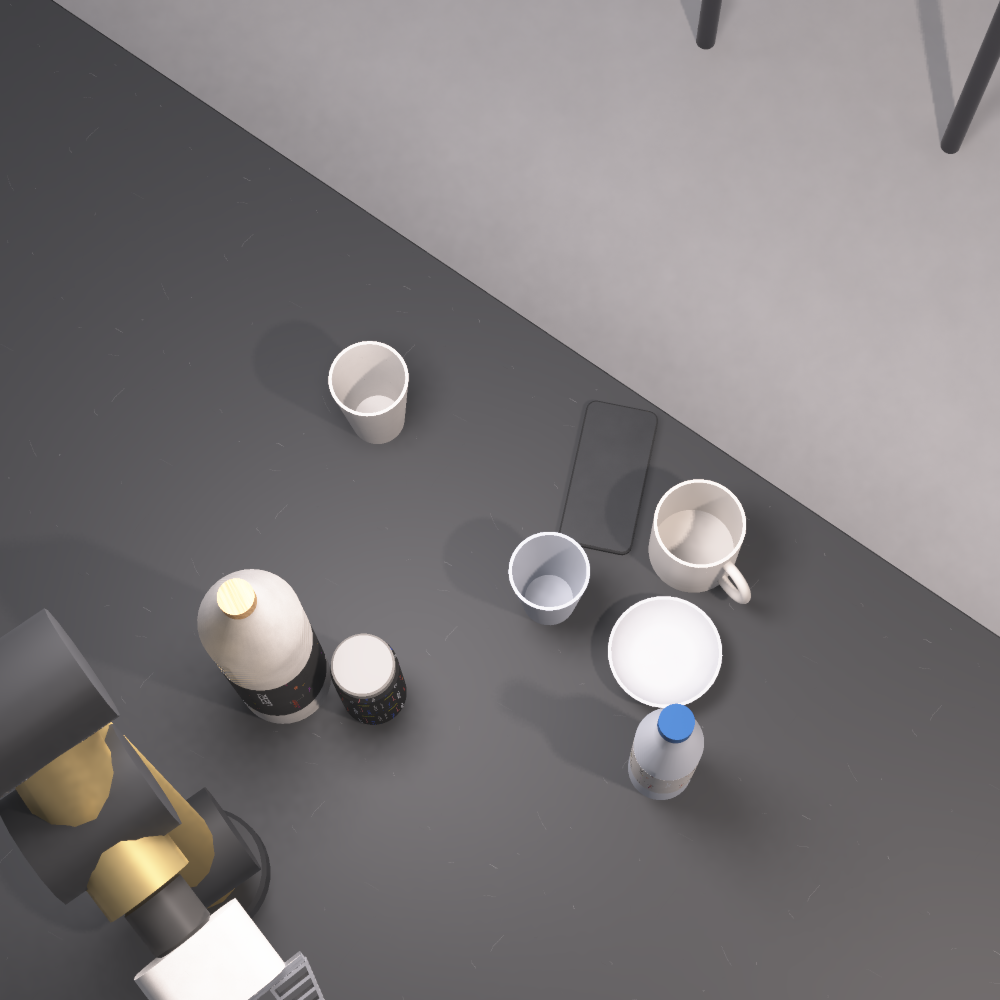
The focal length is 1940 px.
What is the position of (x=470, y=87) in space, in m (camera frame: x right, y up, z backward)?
(-0.042, 0.592, -2.786)

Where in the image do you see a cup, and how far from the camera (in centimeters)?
[549, 576], 186.3 centimeters

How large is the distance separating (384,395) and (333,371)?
0.113 meters

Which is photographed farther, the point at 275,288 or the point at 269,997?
the point at 275,288

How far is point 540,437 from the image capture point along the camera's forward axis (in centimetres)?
190.9

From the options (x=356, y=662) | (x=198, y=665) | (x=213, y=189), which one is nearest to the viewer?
(x=356, y=662)

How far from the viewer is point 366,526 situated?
1.886 metres

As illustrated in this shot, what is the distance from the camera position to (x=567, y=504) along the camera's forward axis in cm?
188.0

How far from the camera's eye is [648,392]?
8.671ft

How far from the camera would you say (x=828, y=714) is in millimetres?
1822

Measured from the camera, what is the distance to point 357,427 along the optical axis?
73.18 inches

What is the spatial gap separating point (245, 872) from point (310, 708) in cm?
19.8

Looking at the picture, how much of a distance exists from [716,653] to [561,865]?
0.799 ft

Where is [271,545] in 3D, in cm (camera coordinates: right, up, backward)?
(-22.1, -4.4, -188.2)

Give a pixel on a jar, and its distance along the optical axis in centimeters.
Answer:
[368,679], 170.9 centimeters

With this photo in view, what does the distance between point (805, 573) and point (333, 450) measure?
474mm

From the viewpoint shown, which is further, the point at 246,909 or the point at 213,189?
the point at 213,189

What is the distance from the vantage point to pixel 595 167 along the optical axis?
2.745m

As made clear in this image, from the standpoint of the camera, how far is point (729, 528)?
1865 mm
